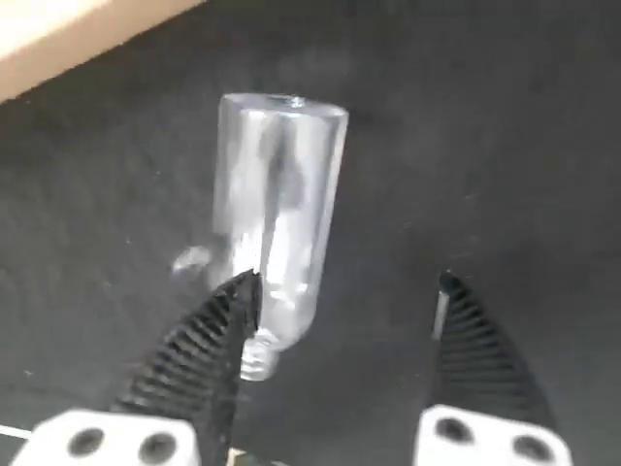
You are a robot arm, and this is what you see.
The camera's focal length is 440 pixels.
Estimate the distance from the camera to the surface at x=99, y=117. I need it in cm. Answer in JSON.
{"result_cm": 16.7}
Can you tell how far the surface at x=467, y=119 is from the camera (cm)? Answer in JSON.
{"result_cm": 16.1}
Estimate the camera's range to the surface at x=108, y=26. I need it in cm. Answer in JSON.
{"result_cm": 13.7}
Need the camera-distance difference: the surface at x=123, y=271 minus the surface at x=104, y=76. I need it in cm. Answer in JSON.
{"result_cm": 3.2}
